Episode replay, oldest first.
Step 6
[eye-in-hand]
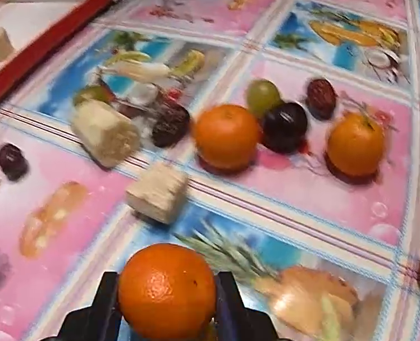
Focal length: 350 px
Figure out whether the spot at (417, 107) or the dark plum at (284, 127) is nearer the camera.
The dark plum at (284, 127).
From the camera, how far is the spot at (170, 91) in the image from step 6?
9.5 inches.
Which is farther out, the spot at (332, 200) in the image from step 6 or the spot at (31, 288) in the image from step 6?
The spot at (332, 200) in the image from step 6.
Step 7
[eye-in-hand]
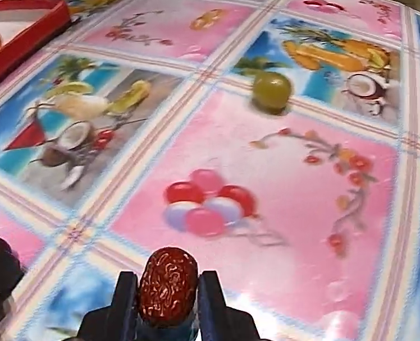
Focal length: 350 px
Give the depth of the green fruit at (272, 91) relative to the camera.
8.0 inches.
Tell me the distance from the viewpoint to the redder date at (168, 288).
4.2 inches.
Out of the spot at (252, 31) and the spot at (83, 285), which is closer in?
The spot at (83, 285).
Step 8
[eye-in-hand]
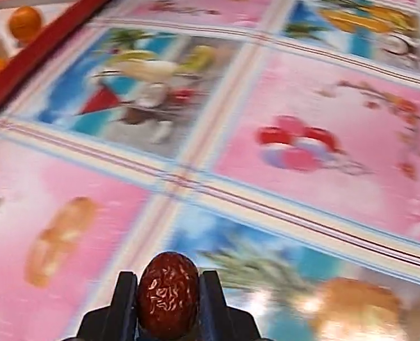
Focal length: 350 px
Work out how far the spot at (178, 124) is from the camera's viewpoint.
8.0 inches.
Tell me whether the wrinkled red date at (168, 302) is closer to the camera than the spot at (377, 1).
Yes.
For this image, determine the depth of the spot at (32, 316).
5.3 inches.
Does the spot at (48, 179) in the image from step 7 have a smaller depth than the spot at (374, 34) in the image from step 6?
Yes.
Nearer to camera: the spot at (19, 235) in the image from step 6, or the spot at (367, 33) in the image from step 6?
The spot at (19, 235) in the image from step 6.
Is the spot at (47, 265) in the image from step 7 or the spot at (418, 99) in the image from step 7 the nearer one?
The spot at (47, 265) in the image from step 7.
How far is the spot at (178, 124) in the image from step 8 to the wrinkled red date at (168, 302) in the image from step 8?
4.8 inches.
